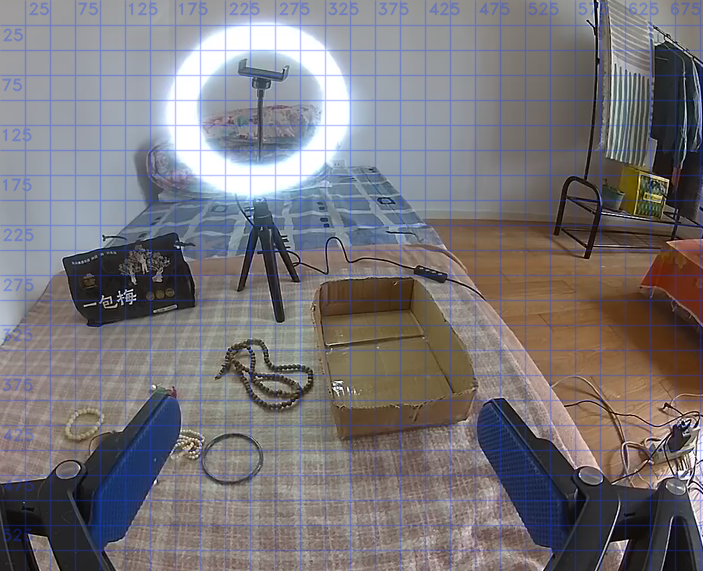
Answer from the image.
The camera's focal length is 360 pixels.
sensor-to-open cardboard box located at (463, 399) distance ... 37.2 centimeters
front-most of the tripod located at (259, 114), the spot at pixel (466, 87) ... The tripod located at (259, 114)
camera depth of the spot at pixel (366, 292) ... 58.6 centimeters
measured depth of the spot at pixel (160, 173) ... 118.5 centimeters
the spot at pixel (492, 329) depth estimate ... 56.6 centimeters
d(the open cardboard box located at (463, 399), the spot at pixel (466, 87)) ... 180.1 centimeters
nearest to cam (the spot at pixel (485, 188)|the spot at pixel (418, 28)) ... The spot at pixel (418, 28)
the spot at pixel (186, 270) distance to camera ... 58.6 centimeters
